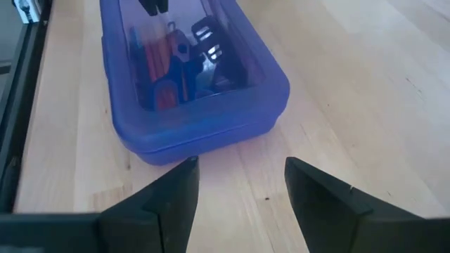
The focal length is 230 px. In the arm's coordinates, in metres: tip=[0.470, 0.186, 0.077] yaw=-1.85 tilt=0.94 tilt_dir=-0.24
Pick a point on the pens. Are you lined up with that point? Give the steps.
Pens: pixel (158, 62)
Where the gripper would land, going straight down: (244, 207)
Error right in the image ≈ -0.080 m
Error up in the image ≈ 0.131 m
Image right, in the arm's axes = (cos(yaw), sin(yaw)) = (cos(-1.85), sin(-1.85)) = (-0.276, -0.961)
Image up, in the arm's axes = (-sin(yaw), cos(yaw)) = (0.961, -0.276)
Move = error right × image right + error up × image up = -0.080 × (-0.276, -0.961) + 0.131 × (0.961, -0.276) = (0.148, 0.041) m
Goal = tip + move = (0.470, 0.186) + (0.148, 0.041) = (0.618, 0.227) m
Distance to move = √(0.148² + 0.041²) = 0.154 m
Lined up (within 0.02 m)? 0.154 ≥ 0.02, so no
